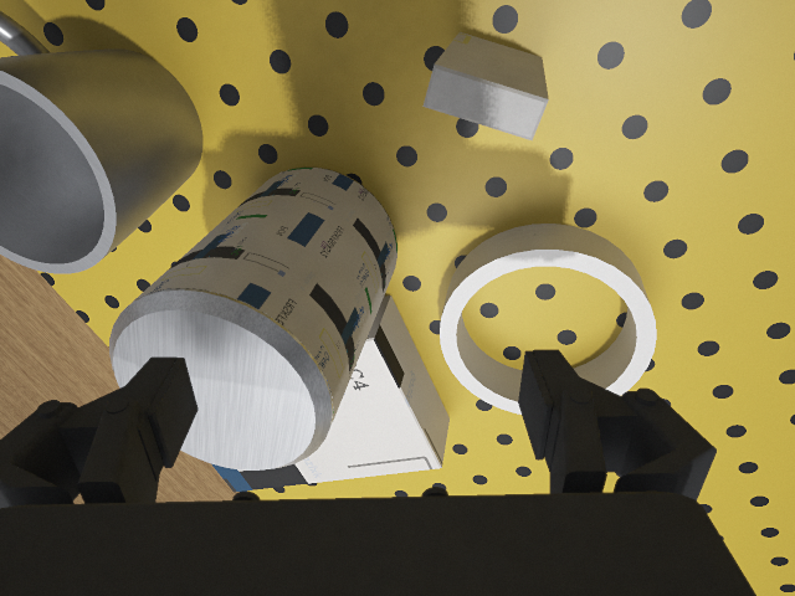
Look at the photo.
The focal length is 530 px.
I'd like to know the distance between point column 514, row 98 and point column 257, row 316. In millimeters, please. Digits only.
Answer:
90
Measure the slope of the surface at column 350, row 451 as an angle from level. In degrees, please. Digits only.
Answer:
0
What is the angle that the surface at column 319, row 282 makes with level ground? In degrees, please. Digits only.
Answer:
90
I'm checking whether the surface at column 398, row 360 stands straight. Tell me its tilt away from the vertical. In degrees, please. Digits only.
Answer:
0
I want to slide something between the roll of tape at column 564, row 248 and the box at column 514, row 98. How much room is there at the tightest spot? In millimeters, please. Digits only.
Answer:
56
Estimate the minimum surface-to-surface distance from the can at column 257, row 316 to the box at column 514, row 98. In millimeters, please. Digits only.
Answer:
61
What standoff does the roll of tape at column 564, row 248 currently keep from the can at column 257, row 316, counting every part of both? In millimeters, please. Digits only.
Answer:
27
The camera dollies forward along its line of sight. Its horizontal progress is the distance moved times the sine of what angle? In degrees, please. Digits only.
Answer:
35
